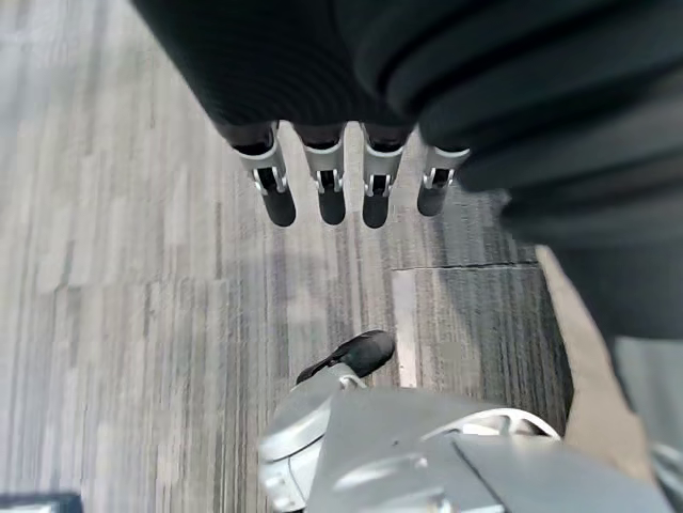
Q: Please tell me whether the point at 573,201 or the point at 587,469 is farther from the camera.
A: point at 587,469
Q: Please tell me whether the point at 94,312 or the point at 313,99 is farther from the camera.
A: point at 94,312
Q: Please tell me whether the point at 326,185 or the point at 255,121 is farther from the camera.
A: point at 326,185
Q: How far does the camera sit from the point at 615,278, in millimeters? A rough figure will do.
A: 60
